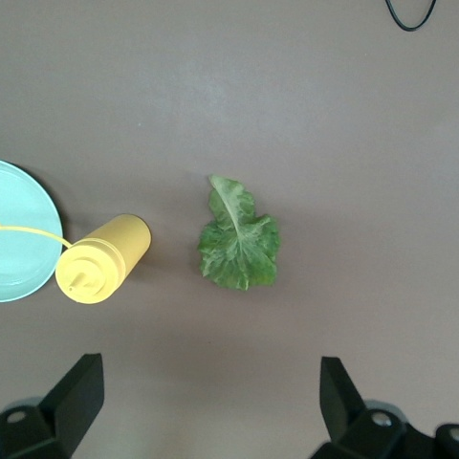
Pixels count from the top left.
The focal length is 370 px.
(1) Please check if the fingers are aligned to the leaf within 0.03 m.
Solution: Yep
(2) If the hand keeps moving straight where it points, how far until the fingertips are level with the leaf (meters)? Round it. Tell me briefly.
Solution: Approximately 0.35 m.
